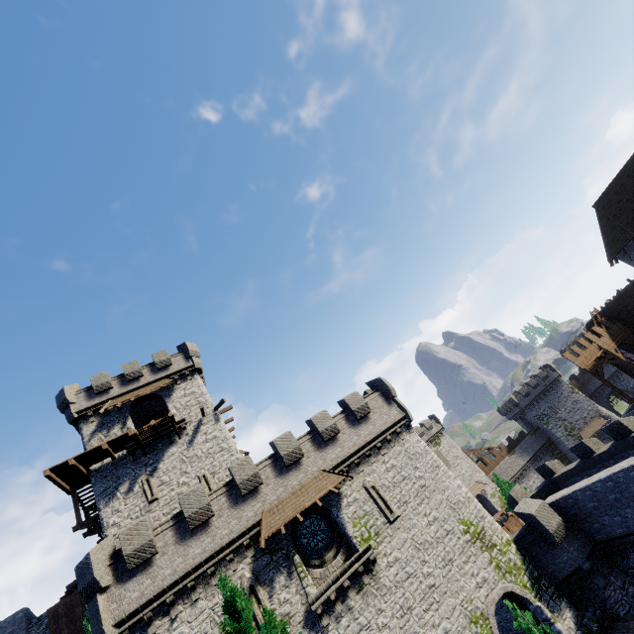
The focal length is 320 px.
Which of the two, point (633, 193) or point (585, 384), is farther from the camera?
point (585, 384)

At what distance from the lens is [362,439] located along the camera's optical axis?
22.0 meters

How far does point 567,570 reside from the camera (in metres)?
17.9

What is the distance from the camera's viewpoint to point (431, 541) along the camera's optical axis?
18.6 meters

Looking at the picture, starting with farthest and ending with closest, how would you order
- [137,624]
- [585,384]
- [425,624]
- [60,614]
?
[585,384], [60,614], [425,624], [137,624]

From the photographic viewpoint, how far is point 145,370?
96.6ft

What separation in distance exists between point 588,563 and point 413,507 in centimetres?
950

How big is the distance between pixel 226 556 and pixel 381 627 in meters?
8.51

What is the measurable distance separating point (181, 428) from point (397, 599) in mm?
19345

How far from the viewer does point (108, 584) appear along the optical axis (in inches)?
592

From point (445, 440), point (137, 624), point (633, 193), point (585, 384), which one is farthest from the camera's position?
point (585, 384)

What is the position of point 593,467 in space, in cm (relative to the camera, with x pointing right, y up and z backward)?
(1831, -993, -2097)

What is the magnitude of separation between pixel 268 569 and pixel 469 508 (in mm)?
12717

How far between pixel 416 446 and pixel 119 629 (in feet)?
61.3

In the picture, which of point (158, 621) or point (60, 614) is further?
point (60, 614)

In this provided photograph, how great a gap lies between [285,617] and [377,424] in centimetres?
1178

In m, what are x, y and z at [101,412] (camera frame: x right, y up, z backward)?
(-17.39, -7.71, -25.58)

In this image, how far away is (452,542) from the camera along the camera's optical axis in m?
18.7

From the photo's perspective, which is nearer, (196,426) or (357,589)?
(357,589)

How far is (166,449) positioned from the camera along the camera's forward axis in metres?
25.3

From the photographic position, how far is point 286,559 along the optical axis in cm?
1708

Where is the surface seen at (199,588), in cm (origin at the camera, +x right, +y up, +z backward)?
(-584, -1354, -1578)

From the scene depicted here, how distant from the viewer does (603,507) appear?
57.1 ft
